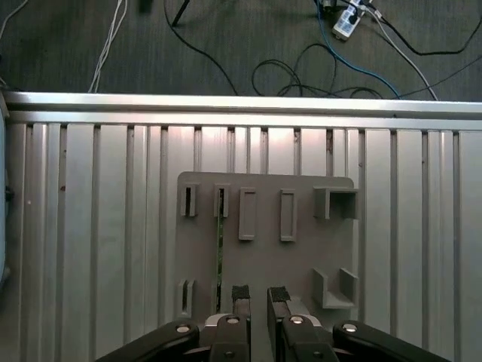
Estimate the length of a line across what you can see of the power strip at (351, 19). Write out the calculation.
Actual size ≈ 7.4 cm
Endpoints: (342, 13), (357, 23)
Size in pixels = √((357 - 342)² + (23 - 13)²) = 18 px
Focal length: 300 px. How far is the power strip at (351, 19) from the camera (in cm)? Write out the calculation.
Depth = focal length · actual size / size in pixels = 300 · 7.4 / 18 = 123.3 cm
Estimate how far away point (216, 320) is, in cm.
11.4
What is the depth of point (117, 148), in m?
0.35
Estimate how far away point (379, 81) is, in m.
1.22
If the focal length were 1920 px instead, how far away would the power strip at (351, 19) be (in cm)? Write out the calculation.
Depth = focal length · actual size / size in pixels = 1920 · 7.4 / 18 = 789.3 cm
